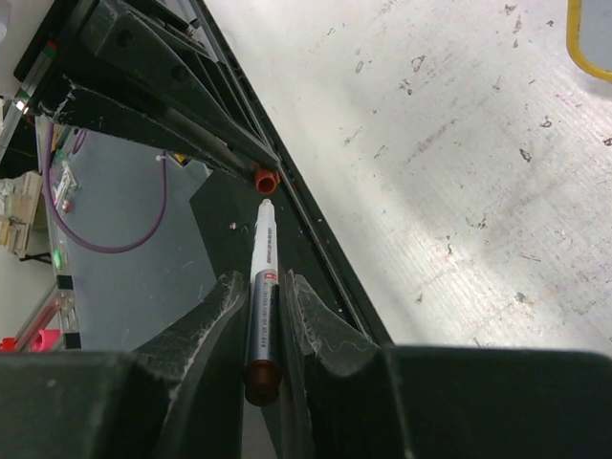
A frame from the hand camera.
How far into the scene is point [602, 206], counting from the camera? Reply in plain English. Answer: The range from the camera to point [602, 206] is 26.2 cm.
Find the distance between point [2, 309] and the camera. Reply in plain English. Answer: From where the picture was taken, point [2, 309] is about 219.8 cm away.
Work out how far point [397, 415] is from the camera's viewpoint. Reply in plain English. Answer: Relative to the camera, point [397, 415] sits at a depth of 3.1 cm.
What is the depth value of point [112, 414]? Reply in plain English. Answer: The range from the camera to point [112, 414] is 2.9 cm.
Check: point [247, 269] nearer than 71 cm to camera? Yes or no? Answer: Yes
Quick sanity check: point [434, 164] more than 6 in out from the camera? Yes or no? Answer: Yes
